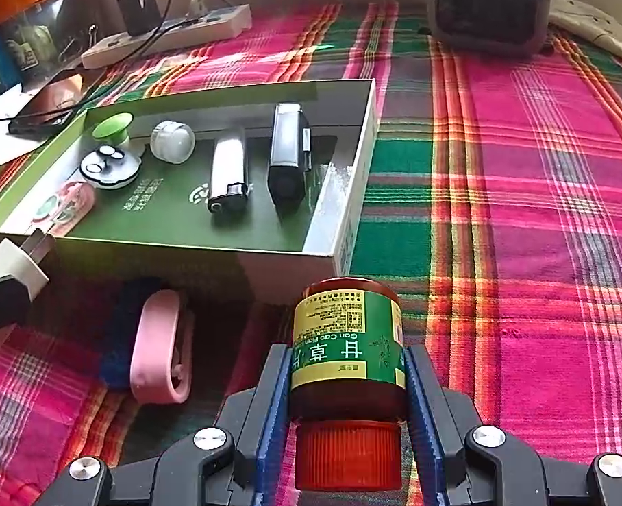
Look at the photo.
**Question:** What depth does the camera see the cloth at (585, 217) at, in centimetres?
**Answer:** It's 19.0cm away.

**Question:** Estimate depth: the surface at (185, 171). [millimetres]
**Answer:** That's 270mm.

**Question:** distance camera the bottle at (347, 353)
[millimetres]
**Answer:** 102mm from the camera.

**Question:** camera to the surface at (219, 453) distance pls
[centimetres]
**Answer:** Depth: 7.6cm.

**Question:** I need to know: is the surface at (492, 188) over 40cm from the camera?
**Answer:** no

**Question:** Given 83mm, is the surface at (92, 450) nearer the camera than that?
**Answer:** no

